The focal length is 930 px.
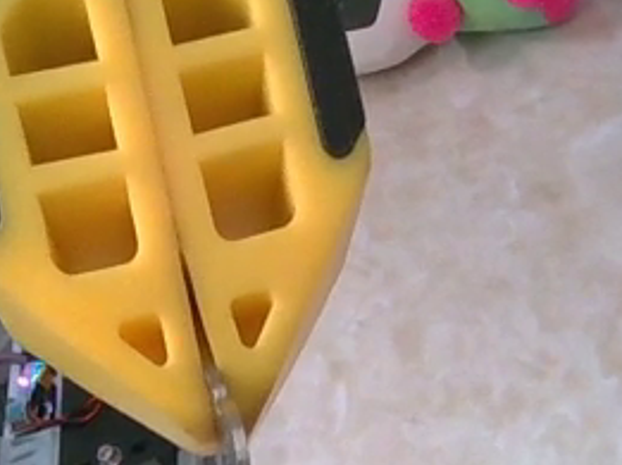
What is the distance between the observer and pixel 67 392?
0.546m

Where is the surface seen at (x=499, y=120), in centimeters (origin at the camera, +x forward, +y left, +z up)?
(56.1, -11.0, 6.7)

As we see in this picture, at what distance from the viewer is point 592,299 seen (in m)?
0.459

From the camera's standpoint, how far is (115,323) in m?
0.105

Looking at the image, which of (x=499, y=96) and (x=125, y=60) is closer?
(x=125, y=60)

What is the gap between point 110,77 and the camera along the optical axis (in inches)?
4.16

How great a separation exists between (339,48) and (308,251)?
0.024 meters

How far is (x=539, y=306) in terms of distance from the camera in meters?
0.468

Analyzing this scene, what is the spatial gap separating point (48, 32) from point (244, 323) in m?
0.042

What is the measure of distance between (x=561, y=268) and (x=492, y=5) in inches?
7.09

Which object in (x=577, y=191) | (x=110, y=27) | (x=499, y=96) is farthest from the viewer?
(x=499, y=96)

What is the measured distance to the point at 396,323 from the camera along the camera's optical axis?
49.7cm

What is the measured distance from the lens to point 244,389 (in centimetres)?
10.8

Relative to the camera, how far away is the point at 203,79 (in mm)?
109

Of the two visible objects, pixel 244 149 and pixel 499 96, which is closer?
pixel 244 149

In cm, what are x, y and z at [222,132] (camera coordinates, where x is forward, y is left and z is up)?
(10.9, 1.0, 1.2)

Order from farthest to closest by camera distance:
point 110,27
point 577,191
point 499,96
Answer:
point 499,96, point 577,191, point 110,27

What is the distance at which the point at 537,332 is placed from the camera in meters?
0.459

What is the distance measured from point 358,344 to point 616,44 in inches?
9.42

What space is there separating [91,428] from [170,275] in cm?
44.2

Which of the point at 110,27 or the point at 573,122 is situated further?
the point at 573,122

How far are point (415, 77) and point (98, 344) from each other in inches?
21.08

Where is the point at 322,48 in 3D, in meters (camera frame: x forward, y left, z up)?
(0.110, -0.001, 0.022)
